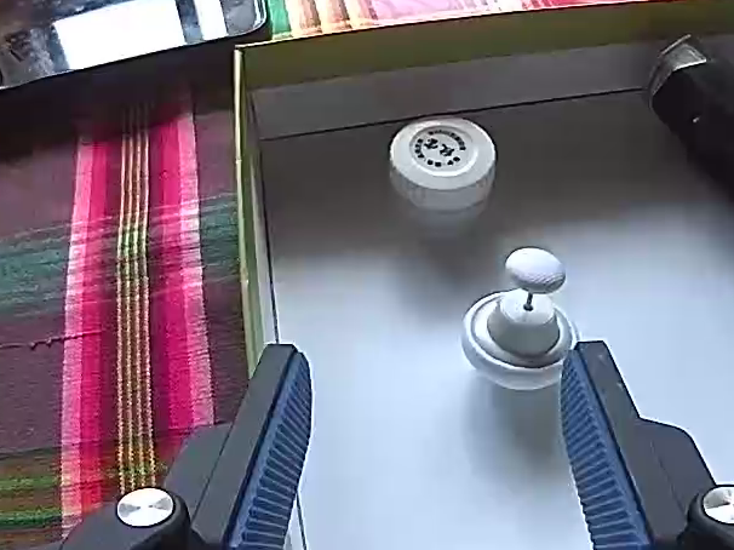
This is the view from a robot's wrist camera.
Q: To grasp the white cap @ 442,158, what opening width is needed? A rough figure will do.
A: 1 in
